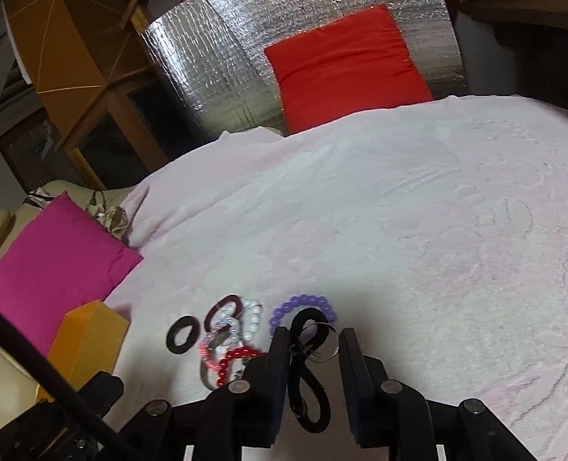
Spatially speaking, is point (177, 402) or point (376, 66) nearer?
point (177, 402)

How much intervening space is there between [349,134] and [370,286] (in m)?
0.36

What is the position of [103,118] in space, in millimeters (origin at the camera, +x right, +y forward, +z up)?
(-653, 770, 417)

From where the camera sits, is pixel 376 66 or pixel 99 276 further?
pixel 376 66

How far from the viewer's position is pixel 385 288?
0.687 ft

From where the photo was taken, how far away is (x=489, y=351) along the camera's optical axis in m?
0.13

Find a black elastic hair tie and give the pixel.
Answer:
(307,377)

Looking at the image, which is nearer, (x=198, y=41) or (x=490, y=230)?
(x=490, y=230)

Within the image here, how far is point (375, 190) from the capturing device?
316mm

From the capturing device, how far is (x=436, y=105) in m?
0.45

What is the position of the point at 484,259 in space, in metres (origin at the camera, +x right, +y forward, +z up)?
(0.164, 0.181, -0.019)

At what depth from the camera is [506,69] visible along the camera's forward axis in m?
0.59

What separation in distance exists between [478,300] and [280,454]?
0.600 ft

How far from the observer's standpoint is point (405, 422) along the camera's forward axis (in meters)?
0.05

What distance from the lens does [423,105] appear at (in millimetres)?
477

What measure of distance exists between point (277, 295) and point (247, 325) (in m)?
0.04

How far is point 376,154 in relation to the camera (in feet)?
1.28

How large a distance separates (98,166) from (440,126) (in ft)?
3.80
